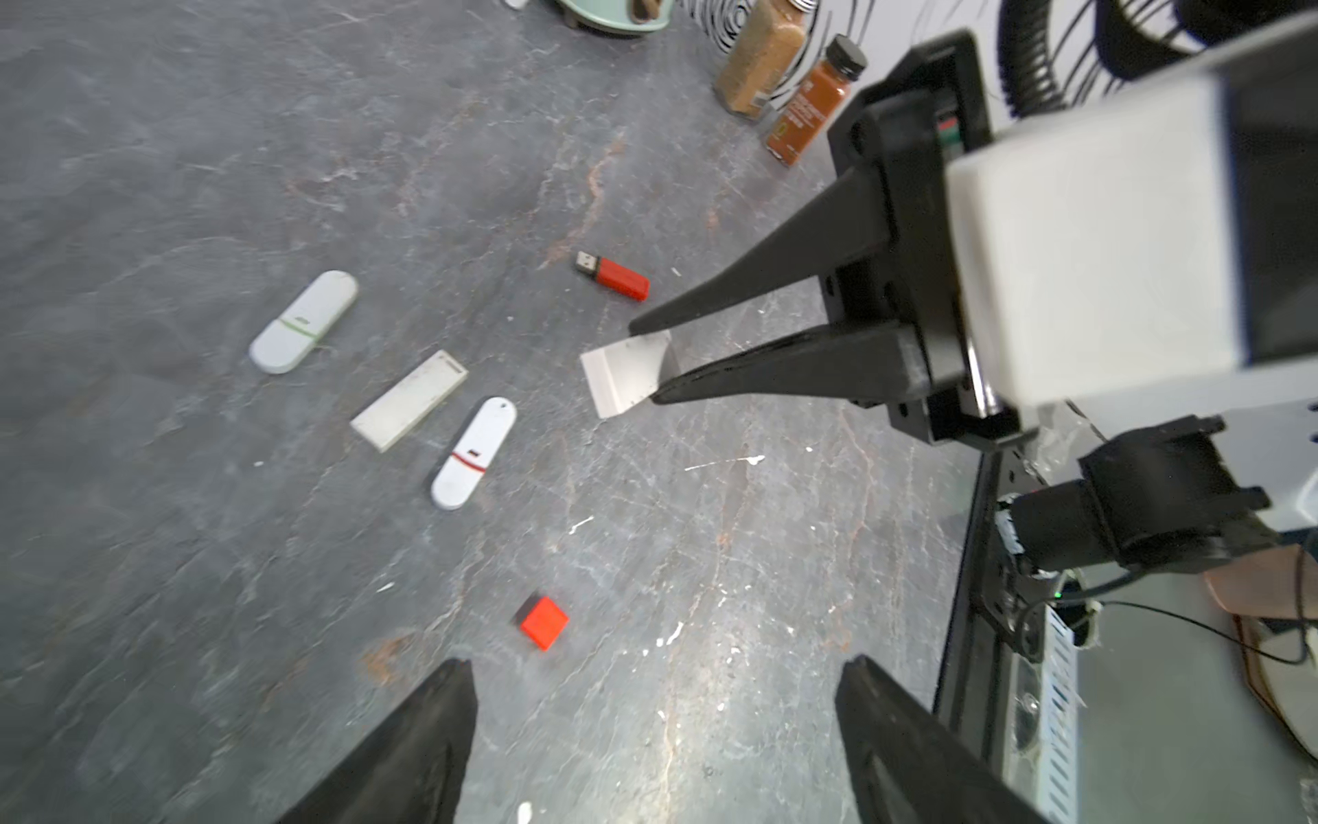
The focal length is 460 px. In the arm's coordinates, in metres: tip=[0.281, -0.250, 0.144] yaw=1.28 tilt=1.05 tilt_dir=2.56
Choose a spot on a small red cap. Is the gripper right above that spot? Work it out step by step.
Small red cap: pixel (544, 623)
Where the gripper would land: (516, 687)
Offset right in the picture ~ 0.007 m
Offset up in the picture ~ 0.024 m
Picture right, in the arm's axes = (cos(yaw), sin(yaw)) = (cos(1.28), sin(1.28)) = (0.287, 0.958)
Picture up, in the arm's axes = (-sin(yaw), cos(yaw)) = (-0.958, 0.287)
Move = offset right * picture right + offset up * picture up = 0.007 * (0.287, 0.958) + 0.024 * (-0.958, 0.287) = (-0.021, 0.014) m
New position = tip + move = (0.281, -0.250) + (-0.021, 0.014) = (0.260, -0.236) m
Length of the move = sqrt((-0.021)**2 + 0.014**2) = 0.025 m
Lined up (within 0.02 m)? 0.025 >= 0.02, so no
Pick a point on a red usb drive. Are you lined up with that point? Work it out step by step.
Red usb drive: pixel (612, 276)
Where the gripper would land: (516, 687)
Offset right in the picture ~ 0.030 m
Offset up in the picture ~ 0.232 m
Picture right, in the arm's axes = (cos(yaw), sin(yaw)) = (cos(1.28), sin(1.28)) = (0.287, 0.958)
Picture up, in the arm's axes = (-sin(yaw), cos(yaw)) = (-0.958, 0.287)
Move = offset right * picture right + offset up * picture up = 0.030 * (0.287, 0.958) + 0.232 * (-0.958, 0.287) = (-0.214, 0.095) m
New position = tip + move = (0.281, -0.250) + (-0.214, 0.095) = (0.067, -0.155) m
Length of the move = sqrt((-0.214)**2 + 0.095**2) = 0.234 m
Lined up (within 0.02 m)? 0.234 >= 0.02, so no
